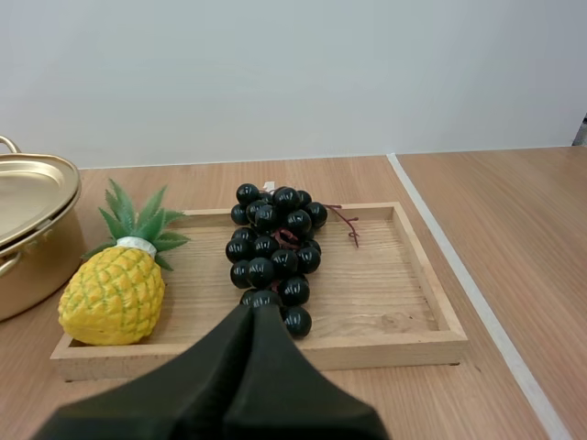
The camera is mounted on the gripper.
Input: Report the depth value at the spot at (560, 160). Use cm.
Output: 45.9cm
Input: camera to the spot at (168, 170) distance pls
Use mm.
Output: 469mm
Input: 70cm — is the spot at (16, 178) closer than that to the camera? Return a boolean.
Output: True
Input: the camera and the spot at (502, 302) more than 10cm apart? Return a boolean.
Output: True
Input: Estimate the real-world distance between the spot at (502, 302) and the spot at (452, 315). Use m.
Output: 0.067m
